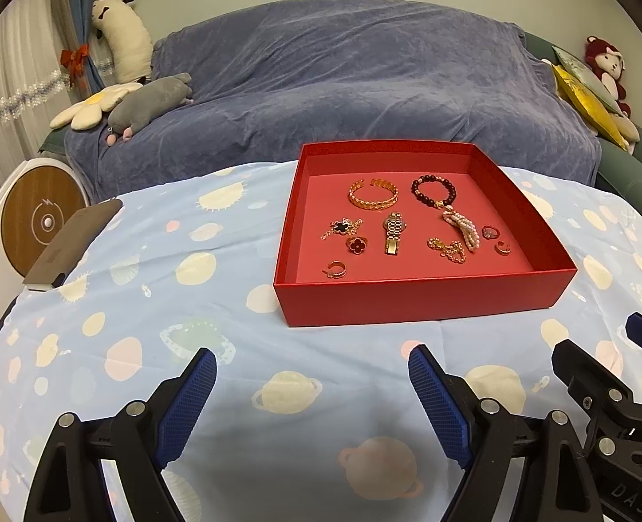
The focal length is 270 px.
depth from camera for the point at [368, 199]
Answer:
About 12.4 inches from the camera.
What distance separates the point at [273, 438] from the camera?
Answer:
Depth: 5.6 inches.
The point at [294, 358] vs the point at [210, 314]: is the first one nearer the camera? (Y/N)
Answer:
Y
How much distance separates the camera from the point at [340, 380]?
Answer:
Approximately 6.7 inches.
What's the front-to-back distance from the point at [499, 225] to the point at [277, 144], relative to the camera?
Answer:
My estimate is 20.1 inches.
